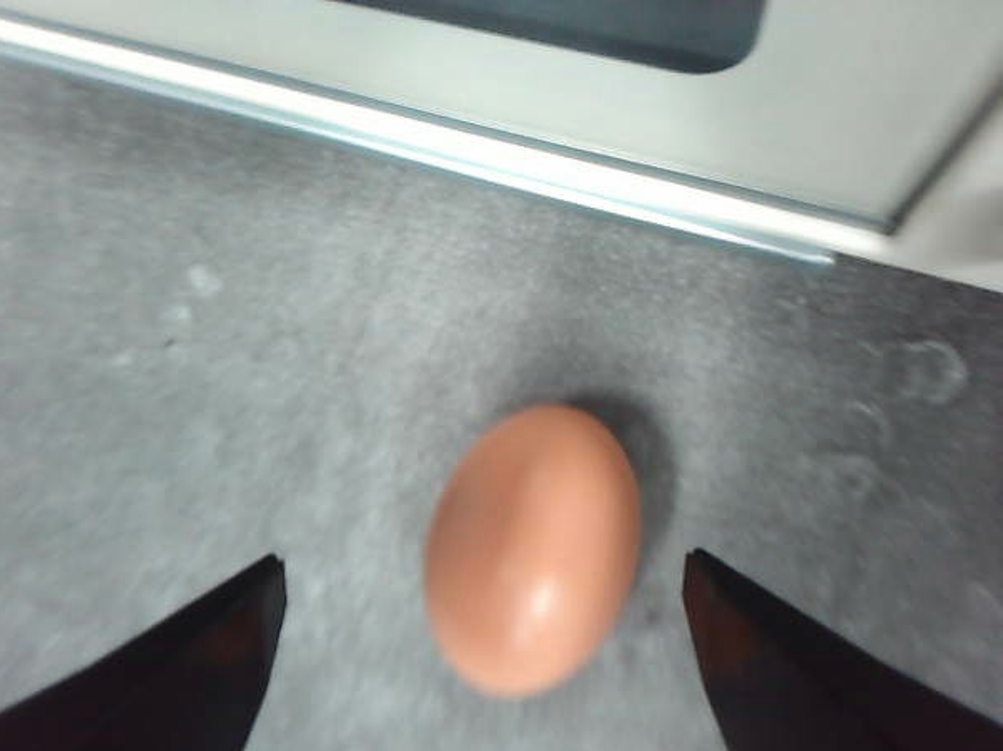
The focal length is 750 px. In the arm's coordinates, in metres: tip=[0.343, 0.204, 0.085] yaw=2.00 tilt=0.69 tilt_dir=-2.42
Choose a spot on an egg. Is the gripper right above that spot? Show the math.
Egg: at (534, 547)
Spot straight below the gripper: (515, 581)
Offset right in the image ≈ 0.004 m
Offset up in the image ≈ 0.006 m
Image right, in the arm's axes = (cos(yaw), sin(yaw)) = (cos(2.00), sin(2.00)) = (-0.416, 0.909)
Image up, in the arm's axes = (-sin(yaw), cos(yaw)) = (-0.909, -0.416)
Move = offset right * image right + offset up * image up = 0.004 * (-0.416, 0.909) + 0.006 * (-0.909, -0.416) = (-0.007, 0.001) m
Target = tip + move = (0.343, 0.204) + (-0.007, 0.001) = (0.336, 0.205) m
Distance to move = sqrt((-0.007)^2 + 0.001^2) = 0.007 m
Lined up (within 0.02 m)? 0.007 < 0.02, so yes
